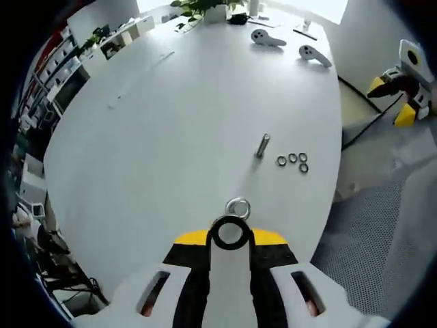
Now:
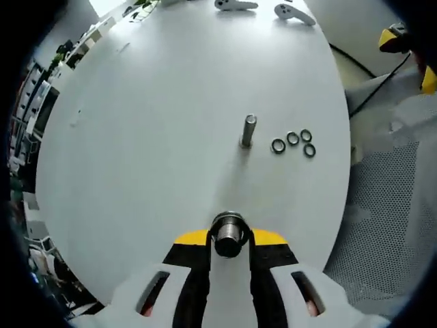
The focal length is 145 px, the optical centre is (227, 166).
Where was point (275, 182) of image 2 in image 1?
[275, 186]
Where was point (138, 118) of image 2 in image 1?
[177, 119]
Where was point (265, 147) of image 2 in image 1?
[272, 159]
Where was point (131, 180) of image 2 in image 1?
[163, 165]
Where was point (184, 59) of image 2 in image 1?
[220, 82]
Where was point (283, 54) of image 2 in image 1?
[297, 92]
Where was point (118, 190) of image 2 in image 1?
[148, 171]
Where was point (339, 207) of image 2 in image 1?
[323, 216]
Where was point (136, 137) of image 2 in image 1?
[174, 133]
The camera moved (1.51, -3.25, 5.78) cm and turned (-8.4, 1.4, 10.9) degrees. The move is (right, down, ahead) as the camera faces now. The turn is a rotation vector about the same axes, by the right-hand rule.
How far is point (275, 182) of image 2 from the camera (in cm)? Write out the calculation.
Same point in image 1: (275, 186)
Lens distortion: small
Without the rotation = (275, 186) rotated by (8.4, -1.4, -10.9) degrees = (272, 156)
Parallax in y = 156 − 182 = -26 px
Pixels from centre = 156 − 166 = -10 px
Depth = (focal length × move down − pixels from centre × move ahead) / parallax = (145 × (-3.25) − (-10) × 5.78) / (-26) = (-471.25 − (-57.8)) / (-26) = -413.45 / (-26) = 15.9 cm
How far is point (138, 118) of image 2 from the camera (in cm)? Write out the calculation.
Same point in image 1: (177, 119)
Lens distortion: too large to triangulate
Depth by eye ≈ 17.9 cm
